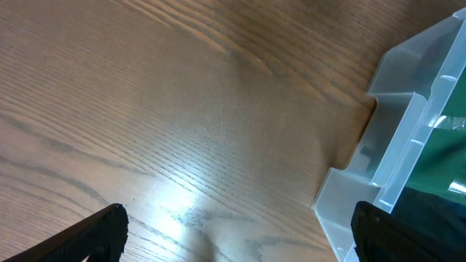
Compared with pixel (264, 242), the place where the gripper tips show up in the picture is higher.
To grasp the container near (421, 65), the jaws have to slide right.
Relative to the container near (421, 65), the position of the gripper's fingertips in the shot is lower.
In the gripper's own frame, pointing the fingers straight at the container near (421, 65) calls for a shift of 19.1 cm right and 2.7 cm up.
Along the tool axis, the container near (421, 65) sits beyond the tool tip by 17.4 cm.
